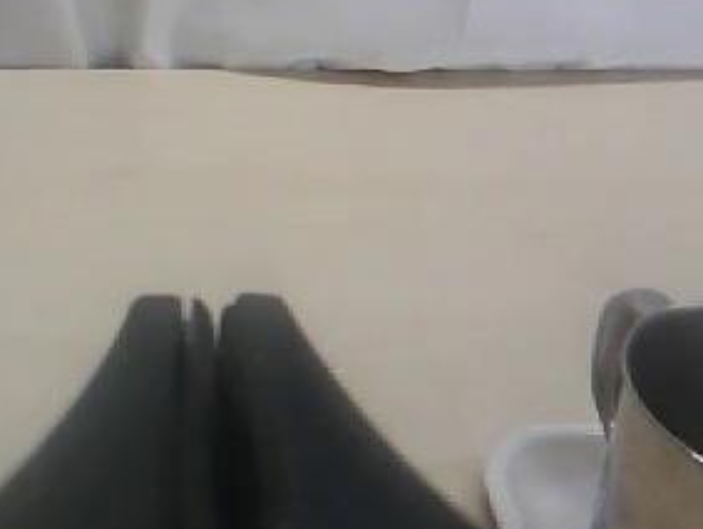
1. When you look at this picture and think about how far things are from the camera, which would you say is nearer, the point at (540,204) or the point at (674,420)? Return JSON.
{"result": "point at (674,420)"}
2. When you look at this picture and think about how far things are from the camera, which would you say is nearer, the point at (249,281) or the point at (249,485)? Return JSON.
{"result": "point at (249,485)"}
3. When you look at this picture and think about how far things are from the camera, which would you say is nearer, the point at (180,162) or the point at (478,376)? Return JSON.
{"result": "point at (478,376)"}
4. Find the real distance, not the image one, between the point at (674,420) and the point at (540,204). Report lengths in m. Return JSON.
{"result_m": 0.223}
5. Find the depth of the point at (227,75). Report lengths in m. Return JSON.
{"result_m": 0.689}
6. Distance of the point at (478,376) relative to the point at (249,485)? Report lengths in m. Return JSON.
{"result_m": 0.397}
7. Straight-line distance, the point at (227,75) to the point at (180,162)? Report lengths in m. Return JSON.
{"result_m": 0.109}
